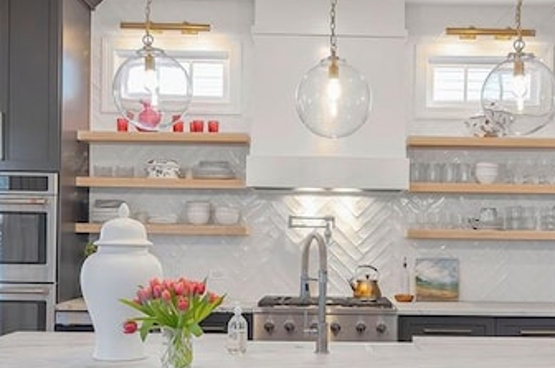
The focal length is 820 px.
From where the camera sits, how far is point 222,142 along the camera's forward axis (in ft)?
17.6

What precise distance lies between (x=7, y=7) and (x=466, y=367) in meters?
3.61

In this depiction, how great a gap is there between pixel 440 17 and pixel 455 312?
204 cm

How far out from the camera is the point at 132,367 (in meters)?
2.63

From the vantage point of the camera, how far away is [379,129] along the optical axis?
518 cm

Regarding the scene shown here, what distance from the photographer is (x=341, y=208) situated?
5.47 metres

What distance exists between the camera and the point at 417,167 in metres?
5.30

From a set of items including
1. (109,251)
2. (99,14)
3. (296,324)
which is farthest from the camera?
(99,14)

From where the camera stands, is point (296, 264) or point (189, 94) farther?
point (296, 264)

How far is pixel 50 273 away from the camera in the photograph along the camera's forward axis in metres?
4.84

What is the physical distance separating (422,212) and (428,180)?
11.0 inches

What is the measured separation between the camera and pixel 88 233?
5438mm

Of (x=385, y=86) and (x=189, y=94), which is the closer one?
(x=189, y=94)

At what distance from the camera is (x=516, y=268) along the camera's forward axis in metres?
5.39

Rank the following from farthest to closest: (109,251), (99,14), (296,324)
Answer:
(99,14) > (296,324) > (109,251)

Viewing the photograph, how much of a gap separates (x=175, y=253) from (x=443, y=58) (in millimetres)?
2232

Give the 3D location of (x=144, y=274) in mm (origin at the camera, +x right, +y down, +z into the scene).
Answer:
(-436, 300, 2714)

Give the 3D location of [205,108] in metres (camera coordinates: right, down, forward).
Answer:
(-0.48, -0.51, 5.58)

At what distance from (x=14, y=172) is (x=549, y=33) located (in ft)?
11.6

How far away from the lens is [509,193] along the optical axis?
5.19 meters

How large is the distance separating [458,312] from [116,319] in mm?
2555

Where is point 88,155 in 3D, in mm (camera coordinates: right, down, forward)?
(-1248, -181, 5551)

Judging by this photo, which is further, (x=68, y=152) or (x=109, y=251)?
(x=68, y=152)
